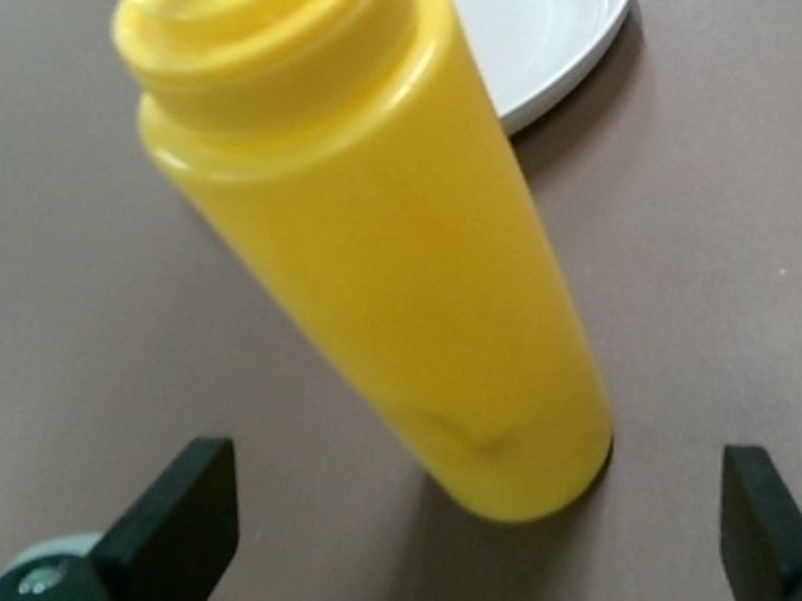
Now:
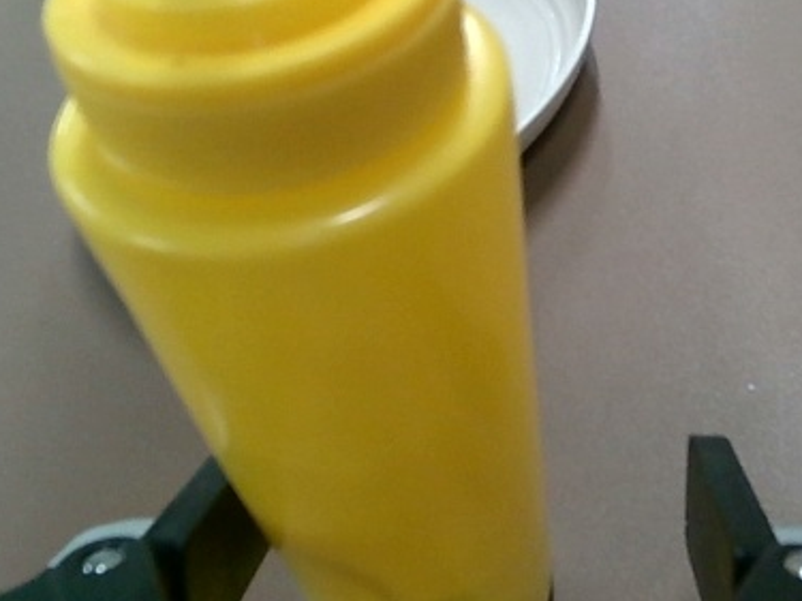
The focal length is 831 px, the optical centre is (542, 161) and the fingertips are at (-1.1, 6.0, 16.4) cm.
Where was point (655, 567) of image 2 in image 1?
[703, 412]
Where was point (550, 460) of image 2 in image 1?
[610, 333]
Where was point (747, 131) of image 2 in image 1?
[778, 65]
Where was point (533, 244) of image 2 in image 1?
[585, 162]
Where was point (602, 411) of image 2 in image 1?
[654, 292]
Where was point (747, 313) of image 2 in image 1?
[779, 213]
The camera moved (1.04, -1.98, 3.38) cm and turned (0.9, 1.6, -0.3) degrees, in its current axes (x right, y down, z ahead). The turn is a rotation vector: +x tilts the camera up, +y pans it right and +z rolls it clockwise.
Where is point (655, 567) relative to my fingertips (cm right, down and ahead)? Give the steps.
Same point in image 1: (703, 412)
Lens distortion: small
Without the rotation = (703, 412) rotated by (-0.9, -1.6, 0.3) degrees = (678, 426)
Disparity in y = 426 - 567 = -141 px
Pixels from centre = 426 - 161 = 265 px
Depth = (focal length * move down - pixels from centre * move ahead) / disparity = (831 * (-1.98) - 265 * 3.38) / (-141) = (-1645.38 - 895.7) / (-141) = -2541.08 / (-141) = 18.0 cm
Right of the camera = (x - centre x) * depth / focal length = (655 - 542) * 18.0 / 831 = 2.4 cm
Down from the camera = (y - centre y) * depth / focal length = (567 - 161) * 18.0 / 831 = 8.8 cm
Offset = (right, down, depth) - fingertips = (2.4, 8.8, 18.0) - (-1.1, 6.0, 16.4) = (3.5, 2.8, 1.6) cm
Between the fingers? no
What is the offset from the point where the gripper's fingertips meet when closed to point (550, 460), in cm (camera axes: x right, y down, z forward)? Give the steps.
Same point in image 1: (610, 333)
Lens distortion: small
Without the rotation = (610, 333) rotated by (-0.9, -1.6, 0.3) degrees = (586, 347)
Disparity in y = 347 - 460 = -113 px
Pixels from centre = 347 - 161 = 186 px
Depth = (focal length * move down - pixels from centre * move ahead) / disparity = (831 * (-1.98) - 186 * 3.38) / (-113) = (-1645.38 - 628.68) / (-113) = -2274.06 / (-113) = 20.1 cm
Right of the camera = (x - centre x) * depth / focal length = (550 - 542) * 20.1 / 831 = 0.2 cm
Down from the camera = (y - centre y) * depth / focal length = (460 - 161) * 20.1 / 831 = 7.2 cm
Offset = (right, down, depth) - fingertips = (0.2, 7.2, 20.1) - (-1.1, 6.0, 16.4) = (1.3, 1.2, 3.7) cm
Between the fingers? no
